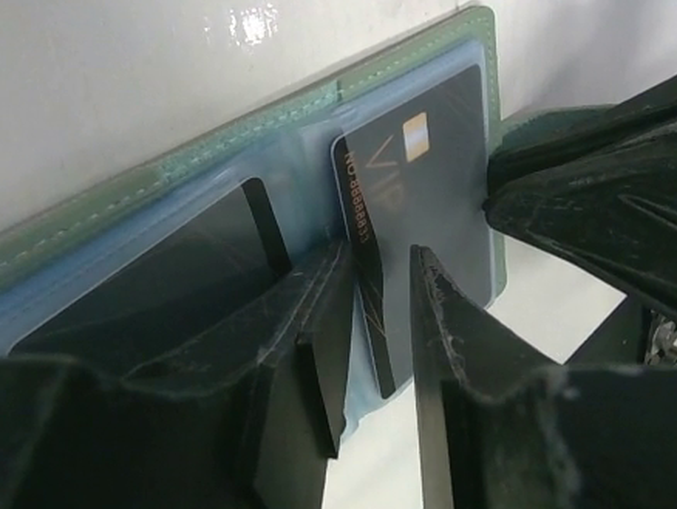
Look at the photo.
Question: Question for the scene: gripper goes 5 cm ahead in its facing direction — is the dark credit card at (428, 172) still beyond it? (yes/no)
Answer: no

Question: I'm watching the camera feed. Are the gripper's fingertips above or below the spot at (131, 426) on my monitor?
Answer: above

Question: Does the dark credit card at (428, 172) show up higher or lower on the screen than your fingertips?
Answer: higher

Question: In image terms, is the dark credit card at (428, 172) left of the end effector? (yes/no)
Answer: no

